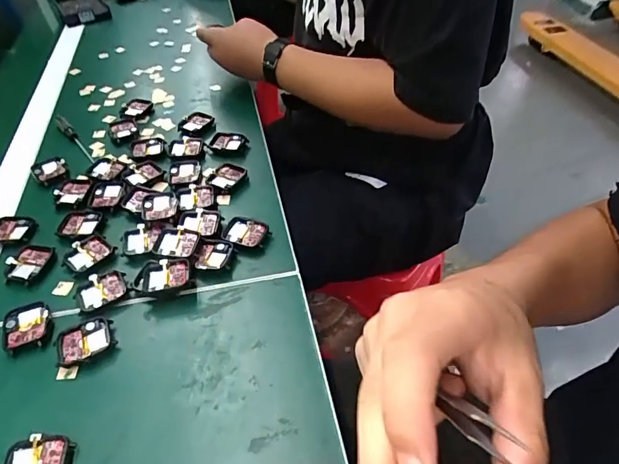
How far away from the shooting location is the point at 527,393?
19.2 centimetres

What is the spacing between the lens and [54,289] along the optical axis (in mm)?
408

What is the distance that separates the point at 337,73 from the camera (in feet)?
1.92

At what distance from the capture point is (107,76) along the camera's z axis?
708 millimetres

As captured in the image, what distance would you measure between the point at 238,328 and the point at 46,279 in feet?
0.66

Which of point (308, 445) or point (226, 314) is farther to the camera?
point (226, 314)

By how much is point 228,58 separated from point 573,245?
517mm

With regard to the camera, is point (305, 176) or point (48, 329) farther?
point (305, 176)

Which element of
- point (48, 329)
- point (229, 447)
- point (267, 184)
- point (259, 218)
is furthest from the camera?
point (267, 184)

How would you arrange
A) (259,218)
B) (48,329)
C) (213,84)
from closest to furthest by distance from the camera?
(48,329) < (259,218) < (213,84)

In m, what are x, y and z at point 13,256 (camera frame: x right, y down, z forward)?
(-0.295, 0.024, 0.426)

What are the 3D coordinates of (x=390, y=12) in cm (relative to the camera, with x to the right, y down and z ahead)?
(9.4, -25.8, 52.5)

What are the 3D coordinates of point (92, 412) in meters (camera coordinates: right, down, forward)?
(-0.166, 0.138, 0.330)

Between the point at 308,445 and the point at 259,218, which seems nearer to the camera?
the point at 308,445

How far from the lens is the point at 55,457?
0.30 meters

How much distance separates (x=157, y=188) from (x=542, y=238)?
399mm

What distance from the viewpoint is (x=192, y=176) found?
1.678ft

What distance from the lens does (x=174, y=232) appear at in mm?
437

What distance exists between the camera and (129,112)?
0.62 meters

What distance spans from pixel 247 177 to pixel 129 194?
0.443 ft

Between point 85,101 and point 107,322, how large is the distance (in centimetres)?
43.1

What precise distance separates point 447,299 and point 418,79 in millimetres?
376

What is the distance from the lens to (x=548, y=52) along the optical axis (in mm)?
2373
